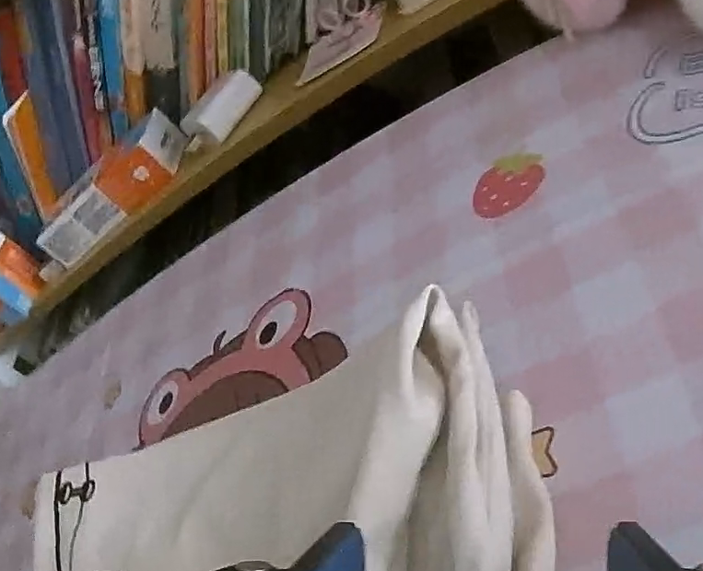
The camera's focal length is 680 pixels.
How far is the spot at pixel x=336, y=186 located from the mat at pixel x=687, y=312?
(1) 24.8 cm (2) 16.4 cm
(1) 24.8 cm
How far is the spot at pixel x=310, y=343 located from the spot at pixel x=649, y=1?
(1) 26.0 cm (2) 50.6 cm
(1) 26.0 cm
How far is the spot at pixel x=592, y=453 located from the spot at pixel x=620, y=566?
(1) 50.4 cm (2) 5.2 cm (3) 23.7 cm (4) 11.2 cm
(4) 11.2 cm
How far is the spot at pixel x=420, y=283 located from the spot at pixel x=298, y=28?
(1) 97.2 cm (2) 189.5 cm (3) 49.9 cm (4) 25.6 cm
(4) 25.6 cm
